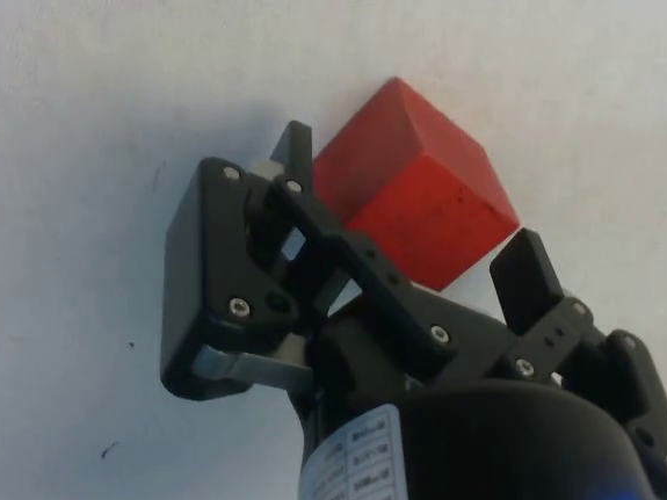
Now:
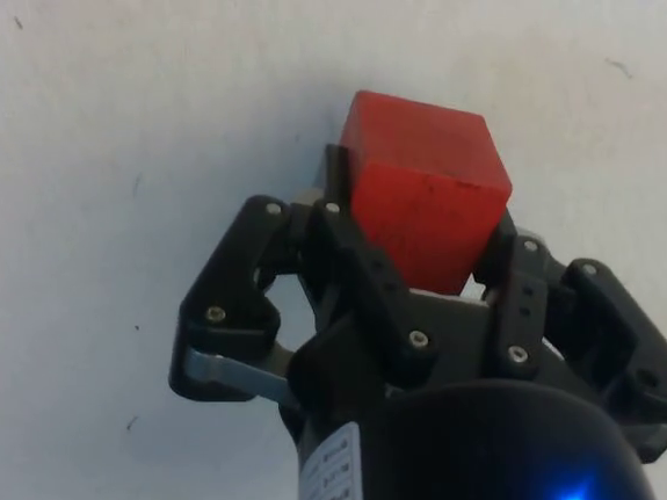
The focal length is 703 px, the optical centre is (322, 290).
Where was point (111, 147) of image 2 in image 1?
[132, 125]
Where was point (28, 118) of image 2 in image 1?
[21, 78]
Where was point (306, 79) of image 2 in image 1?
[402, 55]
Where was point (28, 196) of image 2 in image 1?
[9, 180]
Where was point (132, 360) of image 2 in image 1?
[121, 381]
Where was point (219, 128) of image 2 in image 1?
[279, 109]
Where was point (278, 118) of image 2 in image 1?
[357, 103]
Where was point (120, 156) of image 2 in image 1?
[141, 136]
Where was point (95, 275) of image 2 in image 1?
[88, 282]
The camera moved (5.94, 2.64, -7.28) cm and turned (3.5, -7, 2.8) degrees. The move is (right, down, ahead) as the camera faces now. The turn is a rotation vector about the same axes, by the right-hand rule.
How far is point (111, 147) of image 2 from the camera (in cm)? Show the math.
Same point in image 1: (132, 125)
Lens distortion: small
Without the rotation = (132, 125) rotated by (-3.5, 7, -2.8) degrees = (217, 180)
Disparity in x = 217 − 111 = 106 px
Pixels from centre = 217 − 322 = -105 px
Depth = (focal length × move right − pixels from centre × move ahead) / disparity = (703 × 5.94 − (-105) × (-7.28)) / 106 = (4175.82 − 764.4) / 106 = 3411.42 / 106 = 32.2 cm
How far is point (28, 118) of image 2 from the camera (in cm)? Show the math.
Same point in image 1: (21, 78)
Lens distortion: small
Without the rotation = (21, 78) rotated by (-3.5, 7, -2.8) degrees = (114, 144)
Disparity in x = 114 − 28 = 86 px
Pixels from centre = 114 − 322 = -208 px
Depth = (focal length × move right − pixels from centre × move ahead) / disparity = (703 × 5.94 − (-208) × (-7.28)) / 86 = (4175.82 − 1514.24) / 86 = 2661.58 / 86 = 30.9 cm
